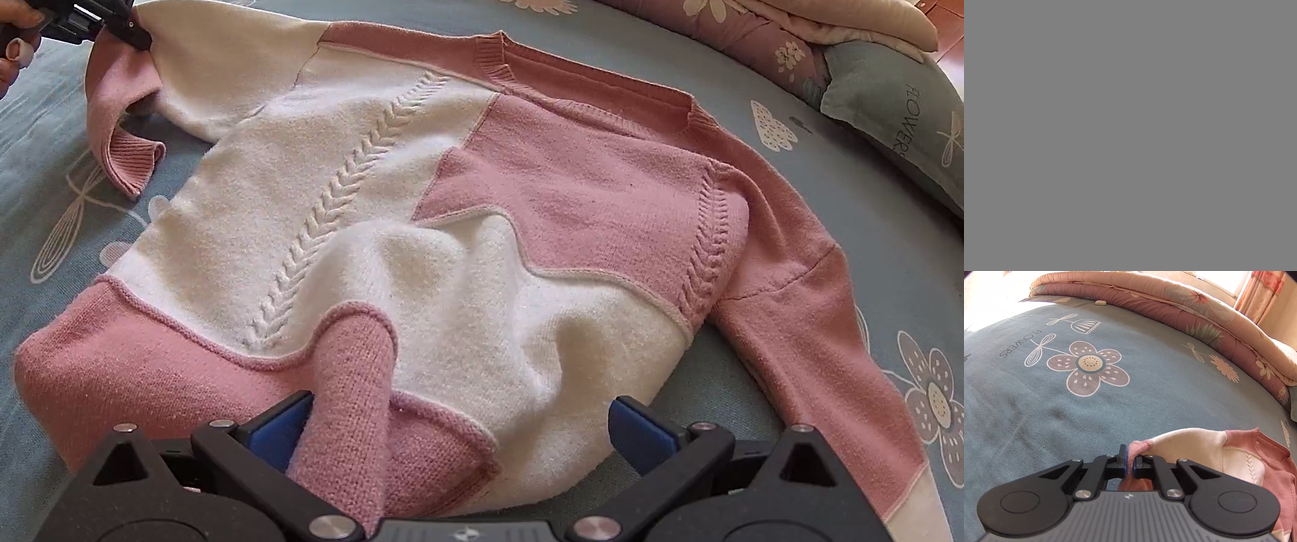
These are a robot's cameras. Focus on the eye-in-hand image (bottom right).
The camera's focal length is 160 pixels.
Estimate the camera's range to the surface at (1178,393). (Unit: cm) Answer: 31.0
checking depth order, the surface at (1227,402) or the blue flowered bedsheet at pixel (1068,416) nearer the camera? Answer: blue flowered bedsheet at pixel (1068,416)
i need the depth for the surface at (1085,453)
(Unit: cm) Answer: 19.5
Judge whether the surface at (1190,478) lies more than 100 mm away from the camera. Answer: no
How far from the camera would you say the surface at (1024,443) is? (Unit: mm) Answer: 177
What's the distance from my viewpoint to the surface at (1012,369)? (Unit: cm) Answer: 24.4
